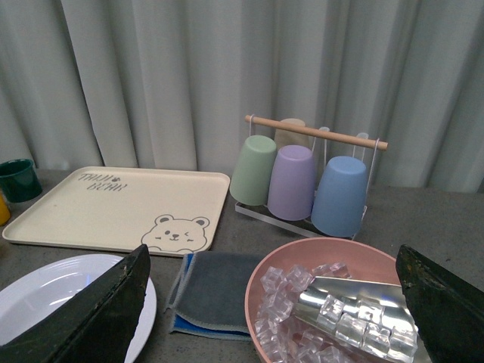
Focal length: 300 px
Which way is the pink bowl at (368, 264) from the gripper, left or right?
The pink bowl at (368, 264) lies to the gripper's right.
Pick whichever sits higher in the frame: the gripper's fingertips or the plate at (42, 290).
In the frame, the gripper's fingertips appear higher than the plate at (42, 290).
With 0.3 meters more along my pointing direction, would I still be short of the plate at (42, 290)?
no
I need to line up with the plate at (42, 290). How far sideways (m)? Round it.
Lining my fingers up with the plate at (42, 290) takes a sideways move of 0.28 meters to the left.
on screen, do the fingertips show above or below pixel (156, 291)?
In the camera image, the fingertips are above pixel (156, 291).
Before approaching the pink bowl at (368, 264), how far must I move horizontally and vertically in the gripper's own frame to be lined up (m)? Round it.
The alignment correction needed for the pink bowl at (368, 264) in the gripper's frame is 0.15 meters to the right and 0.20 meters down.
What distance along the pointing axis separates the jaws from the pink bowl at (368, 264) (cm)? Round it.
Projected onto the approach axis, the distance from the fingertips to the pink bowl at (368, 264) comes to 20 centimeters.
